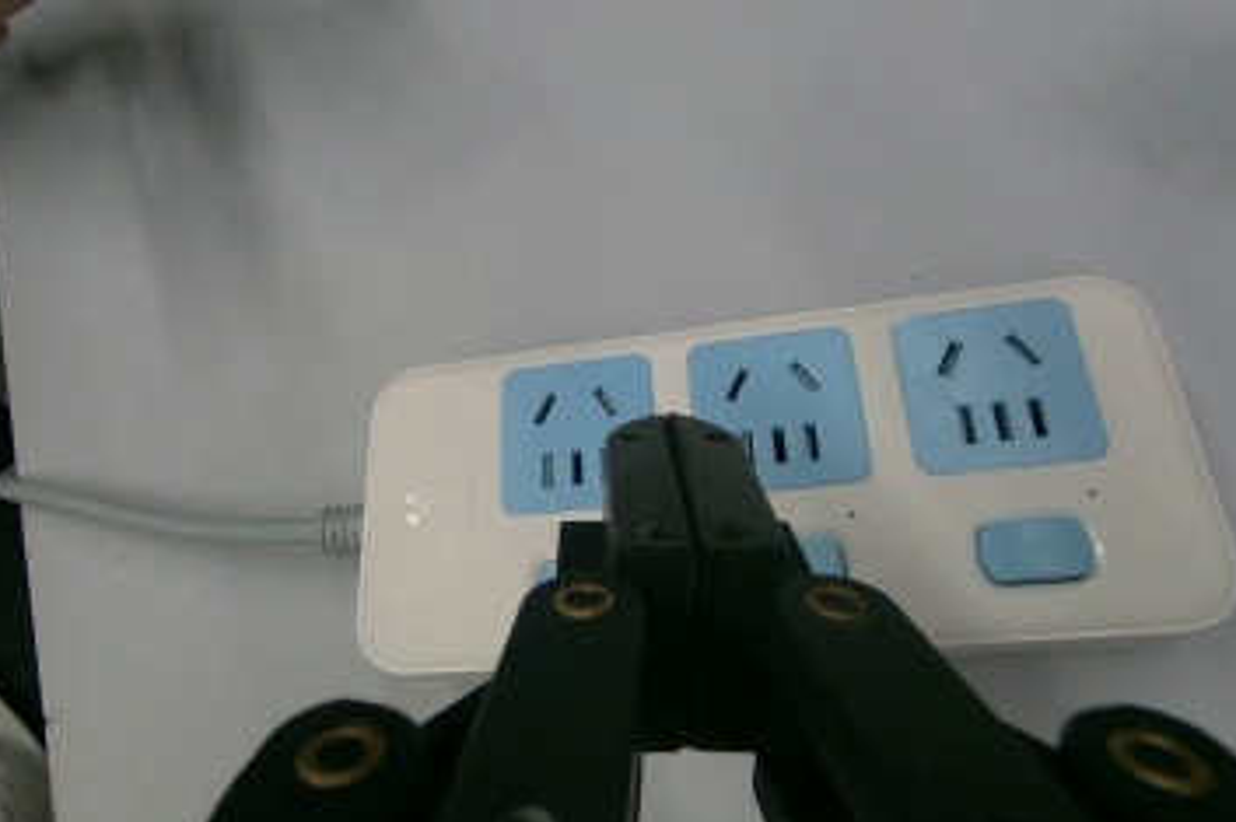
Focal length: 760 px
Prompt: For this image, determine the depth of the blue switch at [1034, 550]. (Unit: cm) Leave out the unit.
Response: 13.5

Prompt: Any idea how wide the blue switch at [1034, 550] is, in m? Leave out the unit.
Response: 0.011

